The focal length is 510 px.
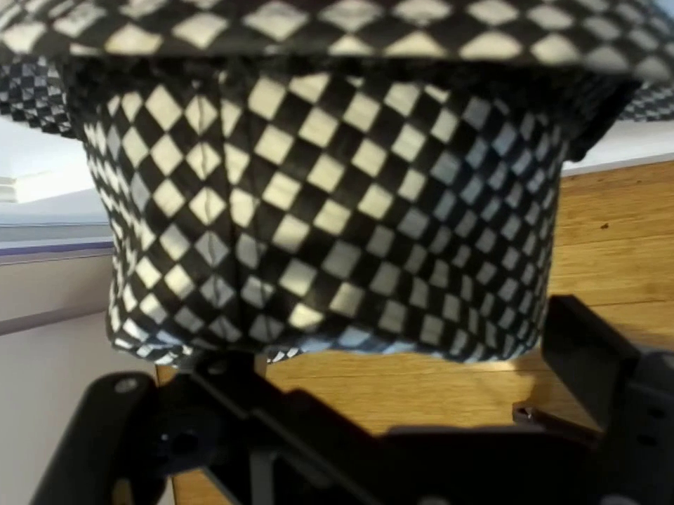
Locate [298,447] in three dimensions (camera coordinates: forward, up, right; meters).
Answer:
(0.083, -0.032, -0.006)

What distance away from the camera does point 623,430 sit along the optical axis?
0.090 meters

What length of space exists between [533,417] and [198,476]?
0.955 metres

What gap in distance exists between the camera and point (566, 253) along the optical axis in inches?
48.86

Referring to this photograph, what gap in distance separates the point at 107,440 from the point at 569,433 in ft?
4.140

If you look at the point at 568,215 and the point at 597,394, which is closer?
the point at 597,394

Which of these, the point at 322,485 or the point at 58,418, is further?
the point at 58,418

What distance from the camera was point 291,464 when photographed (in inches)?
3.50

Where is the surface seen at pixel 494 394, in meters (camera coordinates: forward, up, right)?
(1.276, -0.347, 0.382)

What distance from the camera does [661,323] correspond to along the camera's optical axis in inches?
46.94

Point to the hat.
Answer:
(333, 210)

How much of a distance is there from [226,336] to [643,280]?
130.5 centimetres

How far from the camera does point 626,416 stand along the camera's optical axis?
9.3 cm

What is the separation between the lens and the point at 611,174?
47.84 inches

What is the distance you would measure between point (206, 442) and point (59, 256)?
48.45 inches

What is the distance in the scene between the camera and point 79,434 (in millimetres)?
90

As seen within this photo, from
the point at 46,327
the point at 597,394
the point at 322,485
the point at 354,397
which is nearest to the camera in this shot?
the point at 322,485

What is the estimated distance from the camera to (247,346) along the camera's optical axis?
109 millimetres
